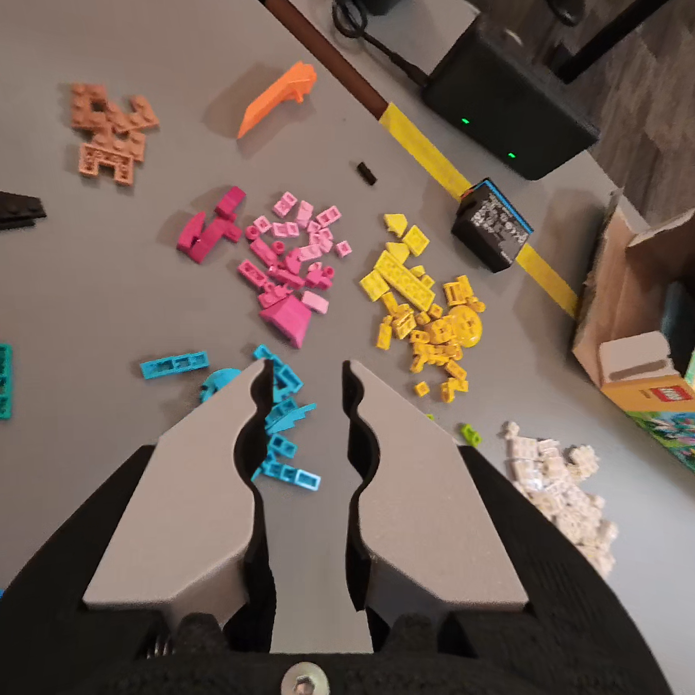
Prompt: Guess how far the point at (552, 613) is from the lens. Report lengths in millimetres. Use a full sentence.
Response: The camera is separated from the point at (552, 613) by 60 millimetres.

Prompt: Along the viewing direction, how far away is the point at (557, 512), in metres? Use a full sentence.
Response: The estimated depth of the point at (557, 512) from the camera is 0.313 metres.

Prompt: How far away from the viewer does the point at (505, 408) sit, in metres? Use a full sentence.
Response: The range from the camera to the point at (505, 408) is 0.320 metres.

